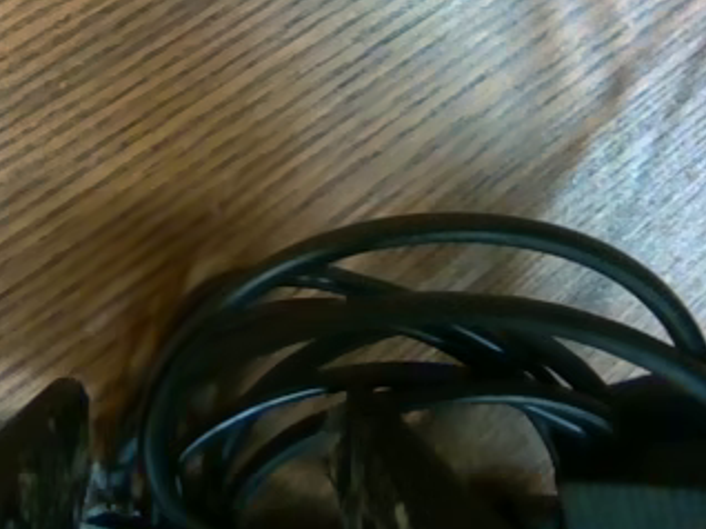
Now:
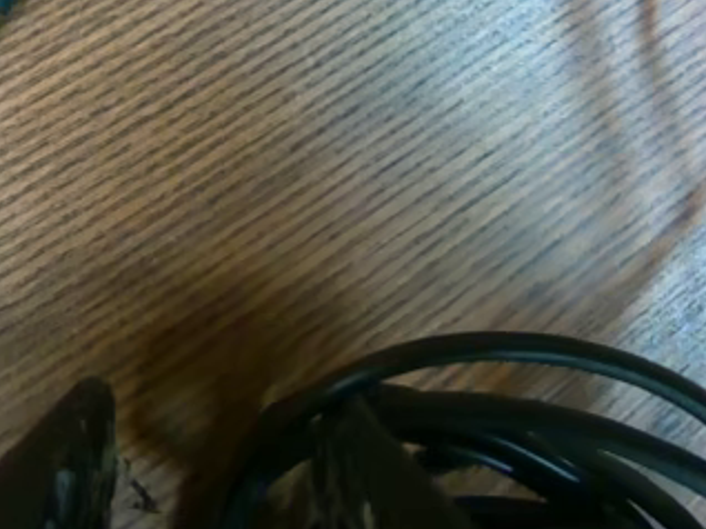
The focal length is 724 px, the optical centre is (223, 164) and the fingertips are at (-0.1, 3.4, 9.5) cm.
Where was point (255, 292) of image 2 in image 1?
[181, 194]
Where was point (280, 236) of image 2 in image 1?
[206, 136]
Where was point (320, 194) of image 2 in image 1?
[247, 93]
